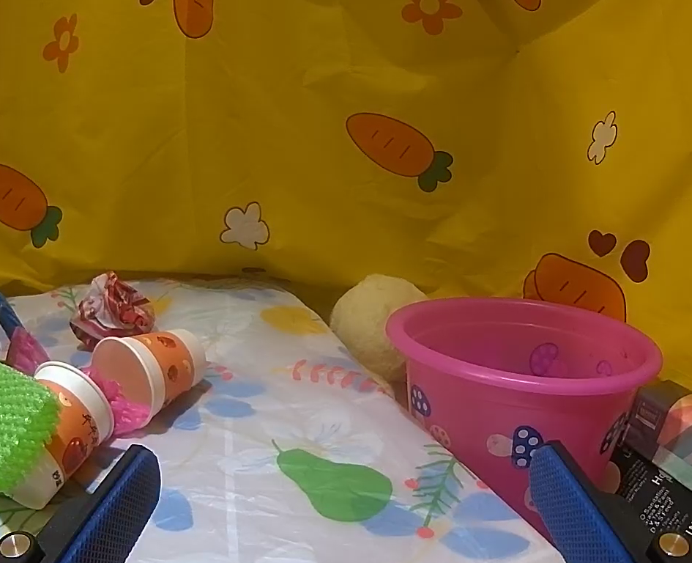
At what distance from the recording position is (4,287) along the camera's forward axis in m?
0.512

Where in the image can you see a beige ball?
[373,323]

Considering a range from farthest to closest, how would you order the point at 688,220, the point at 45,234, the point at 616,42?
the point at 45,234, the point at 616,42, the point at 688,220

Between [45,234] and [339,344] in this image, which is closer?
[339,344]

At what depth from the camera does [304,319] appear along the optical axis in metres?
0.528

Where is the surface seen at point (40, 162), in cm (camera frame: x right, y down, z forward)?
(-42.1, -17.7, 51.0)

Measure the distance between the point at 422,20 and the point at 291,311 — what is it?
446 millimetres

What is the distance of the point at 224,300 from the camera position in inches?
21.23

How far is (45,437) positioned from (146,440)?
119mm

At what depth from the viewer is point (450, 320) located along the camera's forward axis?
459mm

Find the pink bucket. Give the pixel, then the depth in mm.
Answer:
(520, 385), 256 mm

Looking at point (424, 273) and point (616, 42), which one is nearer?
point (616, 42)

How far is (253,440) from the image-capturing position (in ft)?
1.024

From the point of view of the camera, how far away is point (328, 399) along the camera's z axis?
0.374 meters

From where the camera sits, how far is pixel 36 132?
0.495 meters

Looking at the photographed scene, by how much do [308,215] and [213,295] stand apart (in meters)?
0.170

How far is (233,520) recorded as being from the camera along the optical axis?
0.765 feet

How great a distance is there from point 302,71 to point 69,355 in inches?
18.91

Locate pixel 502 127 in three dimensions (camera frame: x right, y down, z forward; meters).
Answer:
(0.237, -0.238, 0.635)
